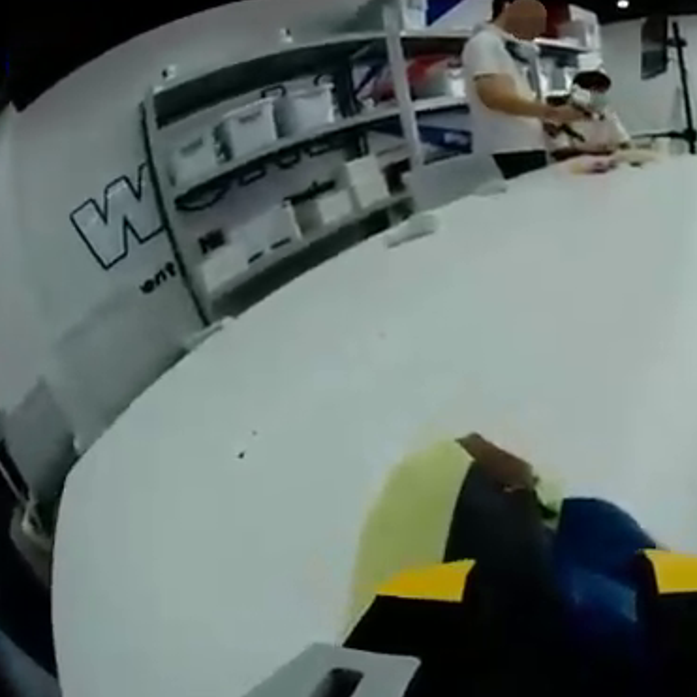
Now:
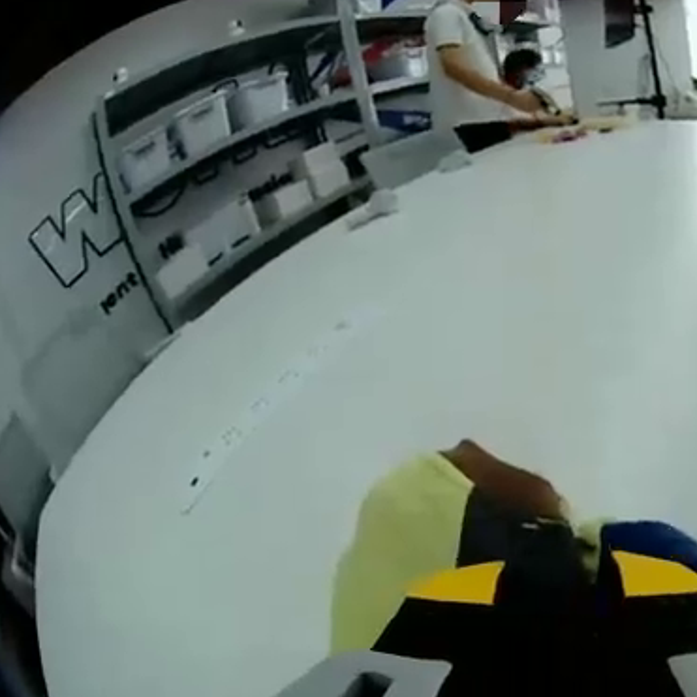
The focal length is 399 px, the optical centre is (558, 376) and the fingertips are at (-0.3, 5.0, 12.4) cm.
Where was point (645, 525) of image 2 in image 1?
[592, 501]
